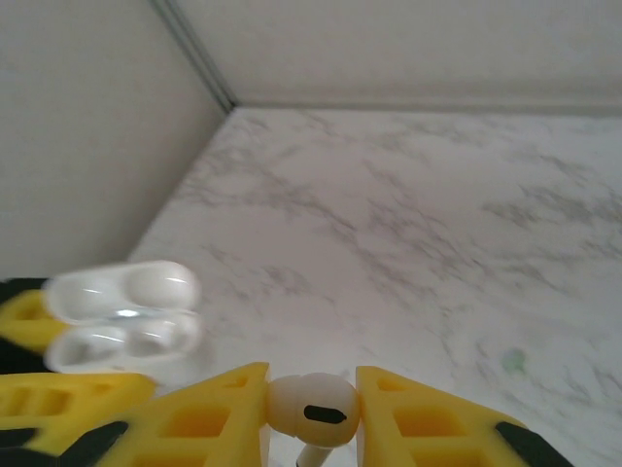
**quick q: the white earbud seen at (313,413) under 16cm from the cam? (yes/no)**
Yes

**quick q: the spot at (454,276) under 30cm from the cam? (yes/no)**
No

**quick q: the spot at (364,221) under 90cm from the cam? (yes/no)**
Yes

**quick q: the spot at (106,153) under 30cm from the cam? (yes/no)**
No

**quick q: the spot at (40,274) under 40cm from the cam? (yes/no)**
No

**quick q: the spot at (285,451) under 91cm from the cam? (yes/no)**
Yes

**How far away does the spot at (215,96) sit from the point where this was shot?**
86.4cm

